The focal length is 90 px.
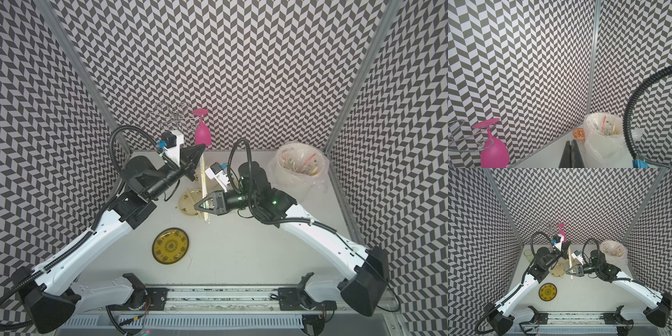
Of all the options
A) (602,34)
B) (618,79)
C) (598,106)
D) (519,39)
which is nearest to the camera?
(519,39)

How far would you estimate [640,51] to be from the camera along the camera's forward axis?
496mm

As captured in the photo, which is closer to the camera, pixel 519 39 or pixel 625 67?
pixel 519 39

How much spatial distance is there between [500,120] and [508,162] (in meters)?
0.168

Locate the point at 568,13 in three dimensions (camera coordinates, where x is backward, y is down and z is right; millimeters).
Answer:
(-530, -355, 47)

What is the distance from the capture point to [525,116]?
0.505 meters

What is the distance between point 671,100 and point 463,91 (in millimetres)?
890

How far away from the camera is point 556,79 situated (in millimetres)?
574

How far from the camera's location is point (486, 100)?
0.403 m

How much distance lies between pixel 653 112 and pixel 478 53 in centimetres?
84.6

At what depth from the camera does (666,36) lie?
0.412 m

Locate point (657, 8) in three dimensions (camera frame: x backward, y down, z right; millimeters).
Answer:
(-432, -336, 456)

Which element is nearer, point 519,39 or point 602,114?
point 519,39

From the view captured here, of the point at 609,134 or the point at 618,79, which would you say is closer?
the point at 609,134

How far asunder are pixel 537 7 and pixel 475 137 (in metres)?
0.582

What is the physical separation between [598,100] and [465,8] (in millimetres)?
804

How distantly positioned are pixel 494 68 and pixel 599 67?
638 millimetres

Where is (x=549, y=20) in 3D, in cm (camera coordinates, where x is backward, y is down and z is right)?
(-48.4, -28.7, -4.5)

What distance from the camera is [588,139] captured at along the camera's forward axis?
1.276 feet

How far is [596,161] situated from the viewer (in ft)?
1.261

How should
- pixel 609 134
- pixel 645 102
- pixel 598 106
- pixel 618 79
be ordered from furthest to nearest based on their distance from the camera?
pixel 598 106 → pixel 618 79 → pixel 645 102 → pixel 609 134

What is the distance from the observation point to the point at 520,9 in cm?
41.2

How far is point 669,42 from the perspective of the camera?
0.408 metres
